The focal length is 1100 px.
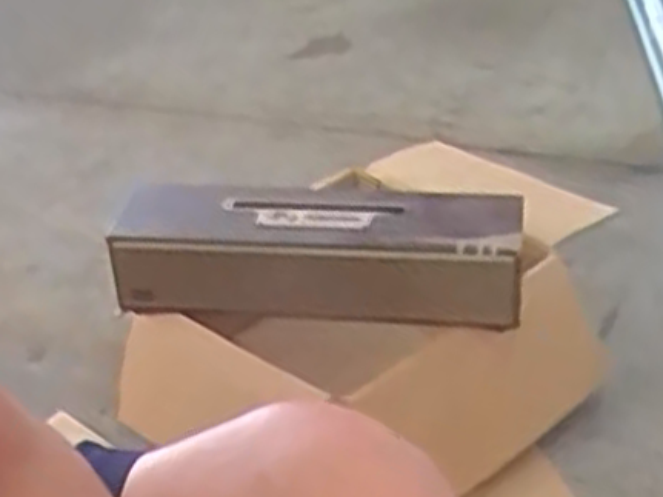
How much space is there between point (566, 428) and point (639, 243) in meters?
0.324

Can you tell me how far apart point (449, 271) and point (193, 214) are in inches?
11.05

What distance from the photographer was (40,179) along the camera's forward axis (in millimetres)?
1816

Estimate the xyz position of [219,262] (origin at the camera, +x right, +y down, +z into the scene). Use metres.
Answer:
(-0.108, 0.013, 1.060)

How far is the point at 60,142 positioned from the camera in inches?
75.08

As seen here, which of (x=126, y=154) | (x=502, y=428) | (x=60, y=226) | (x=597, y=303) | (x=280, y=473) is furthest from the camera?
(x=126, y=154)

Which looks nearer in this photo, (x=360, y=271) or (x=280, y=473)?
(x=280, y=473)

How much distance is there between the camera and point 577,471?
3.437 feet

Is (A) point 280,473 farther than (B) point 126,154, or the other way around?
(B) point 126,154

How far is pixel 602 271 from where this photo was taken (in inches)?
51.73

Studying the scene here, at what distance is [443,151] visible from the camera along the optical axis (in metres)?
1.374

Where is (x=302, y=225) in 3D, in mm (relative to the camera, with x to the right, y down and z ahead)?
(-28, -22, 1059)

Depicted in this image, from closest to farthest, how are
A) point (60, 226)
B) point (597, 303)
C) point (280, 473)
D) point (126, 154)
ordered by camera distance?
point (280, 473) → point (597, 303) → point (60, 226) → point (126, 154)

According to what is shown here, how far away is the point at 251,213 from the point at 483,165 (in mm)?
358

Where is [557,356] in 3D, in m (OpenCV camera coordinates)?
(0.229, 0.109, 1.115)

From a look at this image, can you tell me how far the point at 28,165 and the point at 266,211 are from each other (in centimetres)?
87.5

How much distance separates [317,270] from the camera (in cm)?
103.4

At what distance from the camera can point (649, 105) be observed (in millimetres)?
1827

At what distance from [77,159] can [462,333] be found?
0.952 metres

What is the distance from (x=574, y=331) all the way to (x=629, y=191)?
44.0 cm

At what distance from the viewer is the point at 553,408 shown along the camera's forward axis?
3.701ft

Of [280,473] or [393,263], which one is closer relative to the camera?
[280,473]

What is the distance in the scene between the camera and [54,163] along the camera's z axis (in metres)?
1.854
